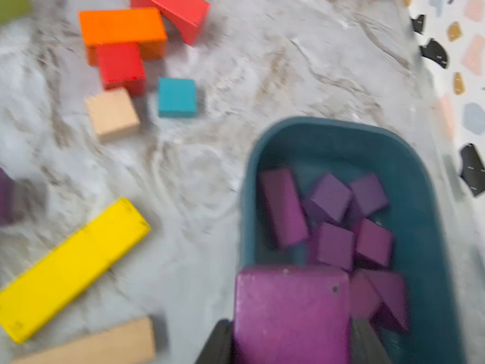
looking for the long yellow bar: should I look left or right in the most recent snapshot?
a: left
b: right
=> a: left
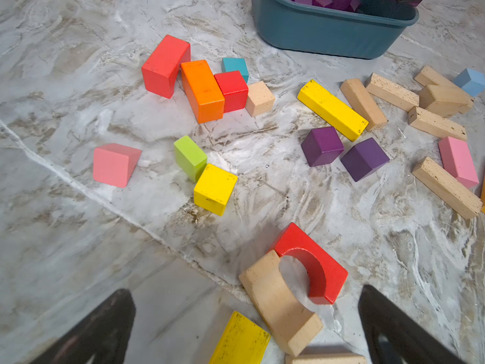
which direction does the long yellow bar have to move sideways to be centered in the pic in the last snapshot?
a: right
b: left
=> b: left
